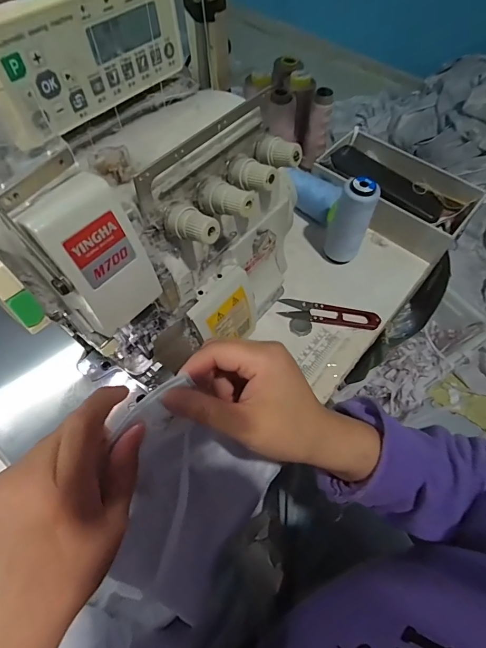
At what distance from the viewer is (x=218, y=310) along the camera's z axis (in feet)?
1.106

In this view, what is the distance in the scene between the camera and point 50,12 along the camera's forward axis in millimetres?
216

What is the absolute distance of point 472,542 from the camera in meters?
0.304

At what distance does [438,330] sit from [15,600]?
42.15 inches

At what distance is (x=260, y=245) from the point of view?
362 mm

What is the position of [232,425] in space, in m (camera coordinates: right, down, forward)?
(-0.007, 0.066, 0.244)

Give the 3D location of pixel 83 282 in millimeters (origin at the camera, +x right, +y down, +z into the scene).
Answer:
(-87, -22, 203)

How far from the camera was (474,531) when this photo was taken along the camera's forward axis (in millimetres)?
303

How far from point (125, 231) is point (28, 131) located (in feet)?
0.336

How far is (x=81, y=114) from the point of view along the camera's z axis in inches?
10.18

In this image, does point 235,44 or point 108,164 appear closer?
point 108,164

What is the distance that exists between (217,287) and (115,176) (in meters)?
0.128

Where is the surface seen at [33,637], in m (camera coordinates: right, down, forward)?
(-0.104, 0.157, 0.186)

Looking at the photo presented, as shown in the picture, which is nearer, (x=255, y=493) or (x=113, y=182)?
(x=113, y=182)

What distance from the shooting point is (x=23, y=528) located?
19.0cm

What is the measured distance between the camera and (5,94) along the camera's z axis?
0.220 m

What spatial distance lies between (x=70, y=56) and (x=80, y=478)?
25.4 cm

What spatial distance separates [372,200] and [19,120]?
327 mm

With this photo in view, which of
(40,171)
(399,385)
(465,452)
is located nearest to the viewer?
(40,171)

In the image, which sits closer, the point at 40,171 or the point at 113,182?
the point at 40,171

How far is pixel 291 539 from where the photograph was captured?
0.568m

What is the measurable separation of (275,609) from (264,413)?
0.395 m

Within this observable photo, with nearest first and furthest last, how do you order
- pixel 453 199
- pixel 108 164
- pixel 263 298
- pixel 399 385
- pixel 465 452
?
pixel 108 164 < pixel 465 452 < pixel 263 298 < pixel 453 199 < pixel 399 385
